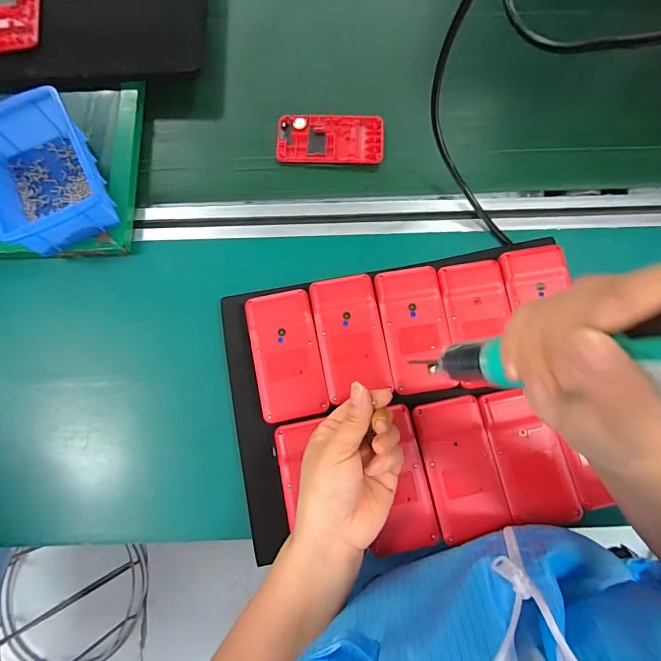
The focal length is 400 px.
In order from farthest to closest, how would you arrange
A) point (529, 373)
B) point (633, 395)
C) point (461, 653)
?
point (461, 653) > point (529, 373) > point (633, 395)

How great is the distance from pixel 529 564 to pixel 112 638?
114.5 cm

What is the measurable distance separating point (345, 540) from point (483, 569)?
0.298ft

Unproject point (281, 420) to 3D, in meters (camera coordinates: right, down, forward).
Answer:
(-0.045, 0.082, 0.367)

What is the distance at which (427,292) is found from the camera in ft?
1.28

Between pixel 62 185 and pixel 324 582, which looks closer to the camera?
pixel 324 582

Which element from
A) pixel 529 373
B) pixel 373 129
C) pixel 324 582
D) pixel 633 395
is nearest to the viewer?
pixel 633 395

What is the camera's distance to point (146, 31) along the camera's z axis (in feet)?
1.59

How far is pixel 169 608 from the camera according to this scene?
104.9 centimetres

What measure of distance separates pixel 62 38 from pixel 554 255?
1.992 ft

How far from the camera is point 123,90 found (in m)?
0.46

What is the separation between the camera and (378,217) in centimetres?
45.4

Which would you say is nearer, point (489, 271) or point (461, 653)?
point (461, 653)

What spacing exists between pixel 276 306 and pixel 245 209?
0.14 meters

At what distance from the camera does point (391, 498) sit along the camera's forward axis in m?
0.31

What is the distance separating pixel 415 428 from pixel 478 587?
135 mm

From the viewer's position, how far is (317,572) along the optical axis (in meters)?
0.27

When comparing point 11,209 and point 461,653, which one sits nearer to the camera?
point 461,653

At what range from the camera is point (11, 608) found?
1006mm

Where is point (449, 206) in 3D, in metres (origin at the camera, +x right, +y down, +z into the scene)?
(0.132, -0.138, 0.445)

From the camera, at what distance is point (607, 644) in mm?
217

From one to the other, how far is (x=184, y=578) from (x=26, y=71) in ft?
3.77

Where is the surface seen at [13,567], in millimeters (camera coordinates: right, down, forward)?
(-805, 603, 1017)
